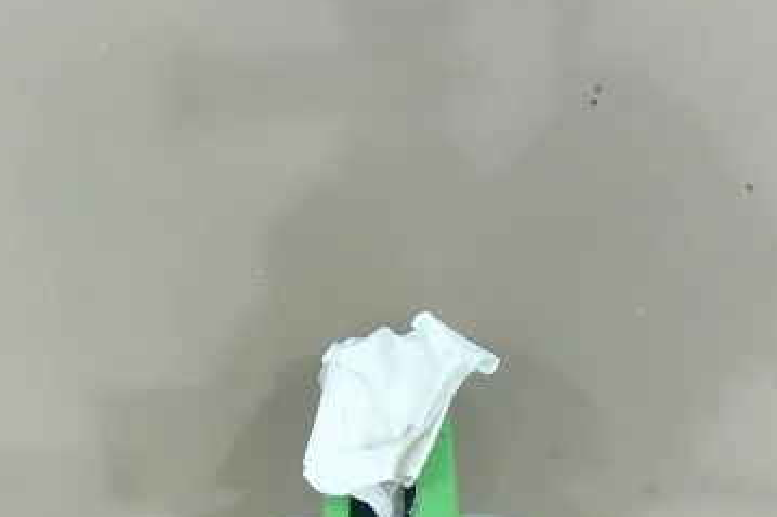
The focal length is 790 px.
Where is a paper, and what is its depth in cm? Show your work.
Pixel: (390, 383)
Edges: (325, 492), (436, 321)
Apparent size = √((436 - 325)² + (492 - 321)²) = 204 px
Actual size ≈ 3.4 cm
Depth = focal length · actual size / apparent size = 790 · 3.4 / 204 = 13.2 cm
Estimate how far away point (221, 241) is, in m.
0.15
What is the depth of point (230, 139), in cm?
14.9
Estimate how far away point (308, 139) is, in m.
0.15
